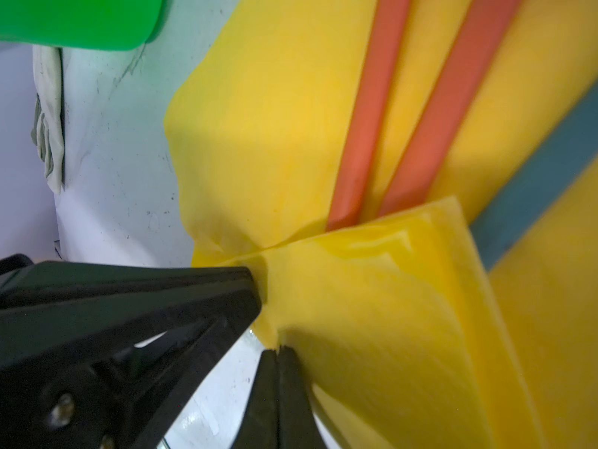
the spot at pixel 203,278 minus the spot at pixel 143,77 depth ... -5.4 cm.
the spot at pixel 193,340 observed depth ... 9.1 cm.
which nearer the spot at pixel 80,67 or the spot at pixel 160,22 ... The spot at pixel 160,22.
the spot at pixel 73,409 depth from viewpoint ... 6.7 cm.
